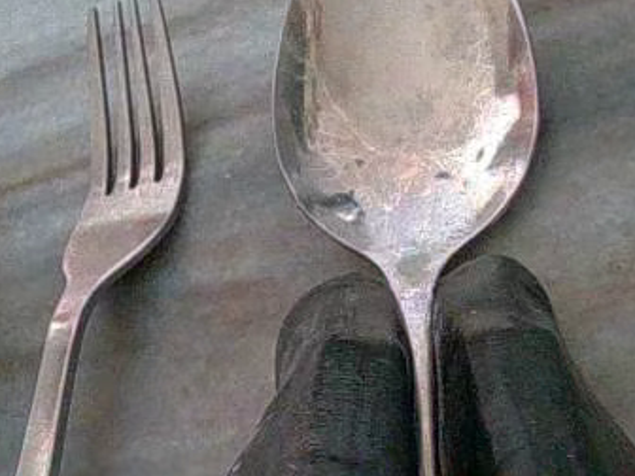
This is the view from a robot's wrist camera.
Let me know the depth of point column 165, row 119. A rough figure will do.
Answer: 15 cm
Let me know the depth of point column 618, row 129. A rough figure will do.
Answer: 11 cm
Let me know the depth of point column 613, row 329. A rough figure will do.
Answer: 9 cm
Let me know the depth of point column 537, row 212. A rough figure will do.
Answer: 11 cm
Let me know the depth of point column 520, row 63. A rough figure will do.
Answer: 12 cm
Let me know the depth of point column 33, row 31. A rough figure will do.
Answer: 21 cm
